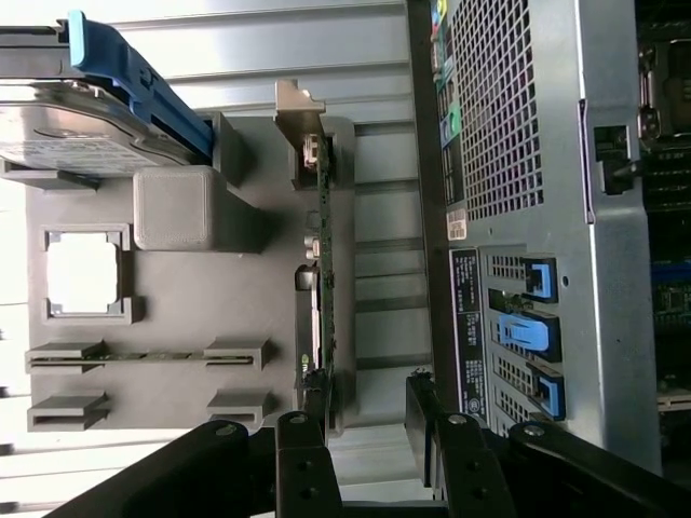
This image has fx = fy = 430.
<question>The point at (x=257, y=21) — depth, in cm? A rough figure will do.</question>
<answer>28</answer>
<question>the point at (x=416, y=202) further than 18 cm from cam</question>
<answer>yes</answer>
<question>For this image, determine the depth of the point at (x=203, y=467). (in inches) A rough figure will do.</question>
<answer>3</answer>
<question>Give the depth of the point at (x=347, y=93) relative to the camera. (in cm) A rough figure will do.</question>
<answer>29</answer>
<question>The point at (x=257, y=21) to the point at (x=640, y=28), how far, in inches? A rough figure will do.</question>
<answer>10</answer>
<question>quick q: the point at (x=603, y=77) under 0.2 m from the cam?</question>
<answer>yes</answer>
